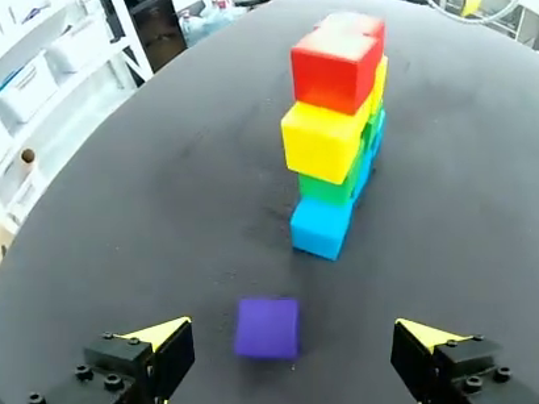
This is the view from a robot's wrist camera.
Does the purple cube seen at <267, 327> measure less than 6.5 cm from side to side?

Yep

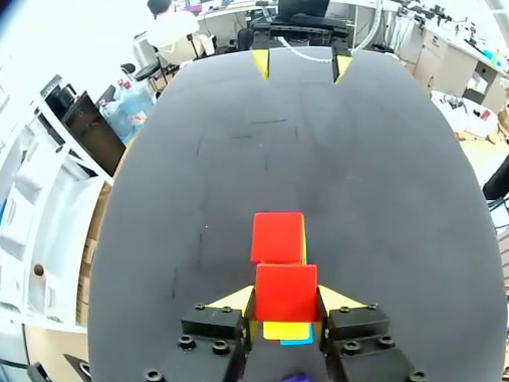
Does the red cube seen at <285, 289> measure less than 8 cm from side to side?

Yep

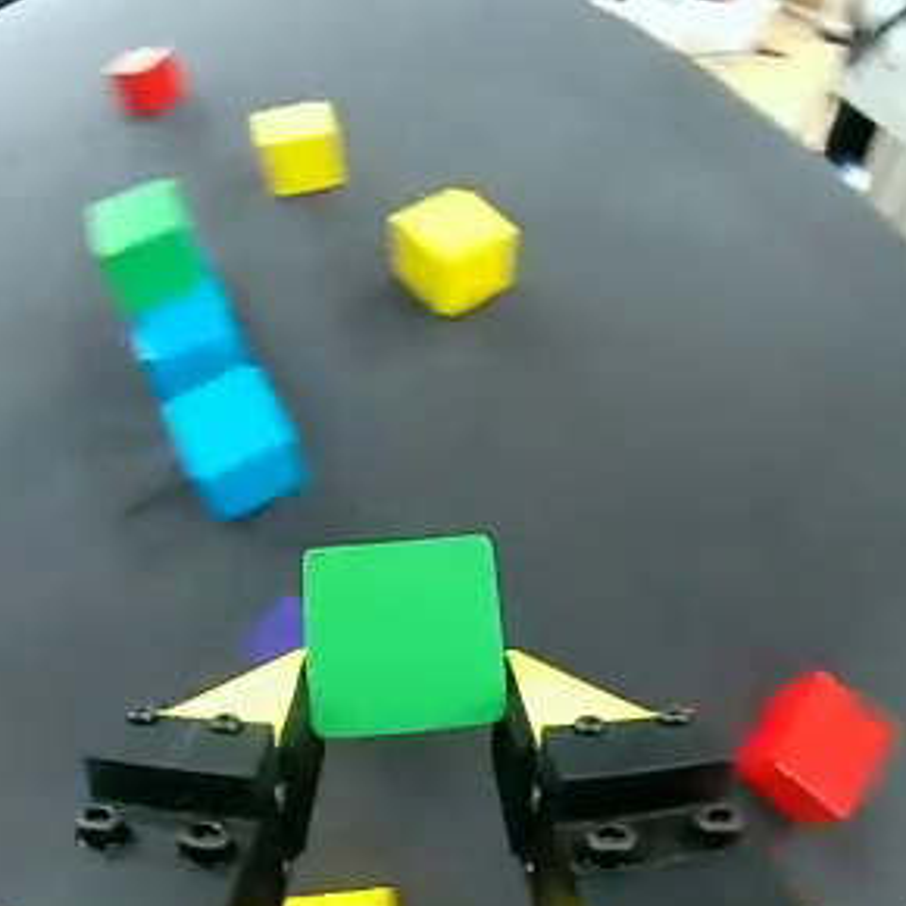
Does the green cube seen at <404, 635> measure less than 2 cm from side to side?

Nope

